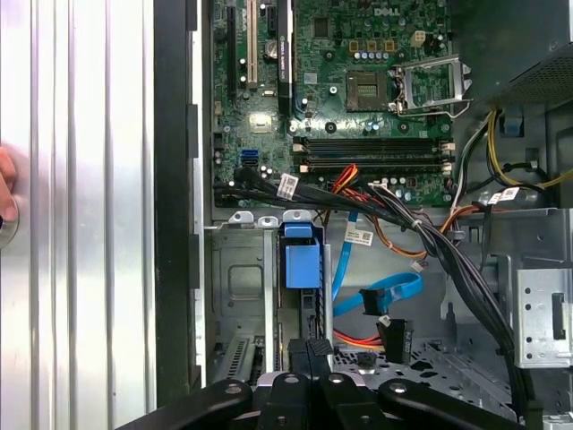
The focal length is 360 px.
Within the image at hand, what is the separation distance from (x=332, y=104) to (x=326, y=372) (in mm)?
294

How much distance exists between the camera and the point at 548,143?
1.228 ft

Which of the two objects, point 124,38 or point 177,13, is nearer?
point 177,13

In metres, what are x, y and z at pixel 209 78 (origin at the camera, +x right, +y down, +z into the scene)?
(-0.077, -0.144, 0.362)

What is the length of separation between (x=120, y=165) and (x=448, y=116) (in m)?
0.347

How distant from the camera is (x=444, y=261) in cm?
28.6

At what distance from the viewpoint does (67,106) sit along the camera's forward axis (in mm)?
376

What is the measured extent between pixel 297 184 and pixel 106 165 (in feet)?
0.728

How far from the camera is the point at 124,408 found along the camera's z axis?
37.2 centimetres

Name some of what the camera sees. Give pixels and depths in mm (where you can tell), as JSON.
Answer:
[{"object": "motherboard", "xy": [358, 90], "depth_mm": 363}, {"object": "red-orange wires", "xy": [354, 339]}, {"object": "blue cable", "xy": [389, 288]}, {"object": "disk", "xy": [302, 260], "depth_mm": 219}]

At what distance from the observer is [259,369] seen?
29.4cm

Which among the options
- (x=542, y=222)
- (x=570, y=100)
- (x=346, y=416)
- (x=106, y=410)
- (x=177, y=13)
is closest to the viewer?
(x=346, y=416)

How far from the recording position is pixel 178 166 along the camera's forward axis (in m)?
0.202

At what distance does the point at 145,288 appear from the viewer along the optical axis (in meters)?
0.375

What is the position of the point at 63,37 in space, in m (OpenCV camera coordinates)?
(-0.238, -0.196, 0.378)

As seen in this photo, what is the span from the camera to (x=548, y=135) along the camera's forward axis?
37.3 cm

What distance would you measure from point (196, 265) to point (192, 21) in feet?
0.471

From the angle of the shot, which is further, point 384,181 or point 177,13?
point 384,181
